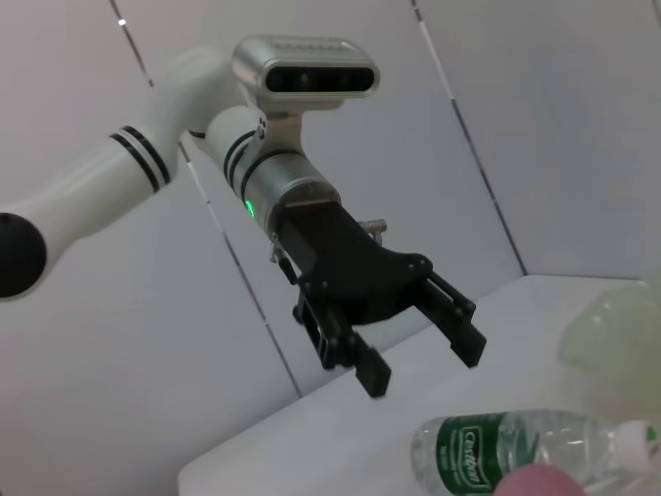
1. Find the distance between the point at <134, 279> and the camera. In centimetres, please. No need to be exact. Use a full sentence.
From the viewpoint of this photo, the point at <134, 279> is 85cm away.
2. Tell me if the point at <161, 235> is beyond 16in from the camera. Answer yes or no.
Yes.
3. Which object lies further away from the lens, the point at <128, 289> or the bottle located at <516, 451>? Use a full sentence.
Between the point at <128, 289> and the bottle located at <516, 451>, the greater distance from the camera belongs to the point at <128, 289>.
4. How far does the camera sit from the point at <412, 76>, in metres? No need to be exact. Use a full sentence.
From the viewpoint of this photo, the point at <412, 76> is 0.93m away.
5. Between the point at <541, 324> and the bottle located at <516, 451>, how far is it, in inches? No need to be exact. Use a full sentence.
Going straight from the bottle located at <516, 451> to the point at <541, 324> covers 14in.
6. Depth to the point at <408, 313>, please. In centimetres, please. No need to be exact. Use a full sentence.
Relative to the camera, the point at <408, 313> sits at a depth of 96cm.
